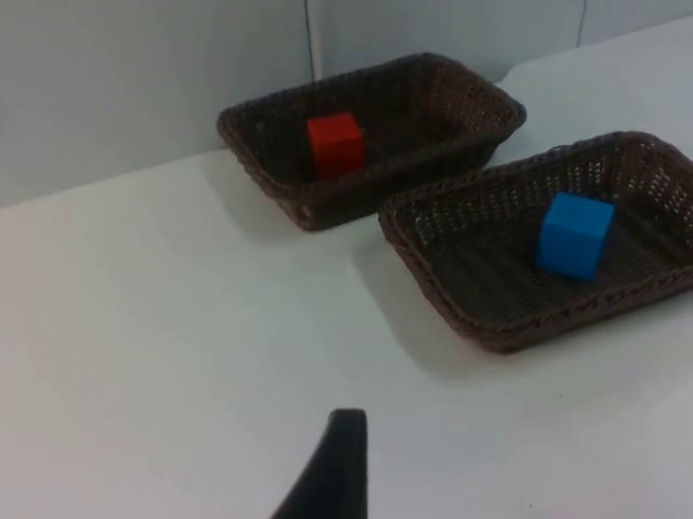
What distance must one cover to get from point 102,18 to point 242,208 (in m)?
0.224

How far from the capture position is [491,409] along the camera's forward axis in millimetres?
500

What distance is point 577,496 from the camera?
44.6cm

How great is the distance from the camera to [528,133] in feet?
2.574

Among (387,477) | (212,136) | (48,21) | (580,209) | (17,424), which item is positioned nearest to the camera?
(387,477)

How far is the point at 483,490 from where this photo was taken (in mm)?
452

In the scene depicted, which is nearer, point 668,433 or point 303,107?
point 668,433

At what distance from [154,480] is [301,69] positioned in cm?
49.5

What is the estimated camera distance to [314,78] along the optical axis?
788 millimetres

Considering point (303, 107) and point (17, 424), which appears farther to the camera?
point (303, 107)

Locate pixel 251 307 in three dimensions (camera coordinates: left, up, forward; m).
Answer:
(0.088, -0.032, 0.591)

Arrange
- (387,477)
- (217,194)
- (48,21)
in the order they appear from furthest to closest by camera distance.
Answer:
(217,194), (48,21), (387,477)

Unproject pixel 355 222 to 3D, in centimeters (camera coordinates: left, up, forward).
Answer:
(-0.5, 5.0, 67.5)

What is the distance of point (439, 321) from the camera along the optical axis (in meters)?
0.568

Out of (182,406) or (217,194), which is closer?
(182,406)

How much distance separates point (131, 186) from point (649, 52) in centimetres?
71.3

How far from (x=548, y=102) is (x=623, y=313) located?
1.205 ft

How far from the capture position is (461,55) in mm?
861

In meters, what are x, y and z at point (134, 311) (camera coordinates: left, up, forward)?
(0.192, -0.036, 0.594)

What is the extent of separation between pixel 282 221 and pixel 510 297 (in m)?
0.249

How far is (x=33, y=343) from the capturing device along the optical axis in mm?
571

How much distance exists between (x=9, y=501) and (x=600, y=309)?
44.0 cm

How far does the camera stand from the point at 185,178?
2.450 feet
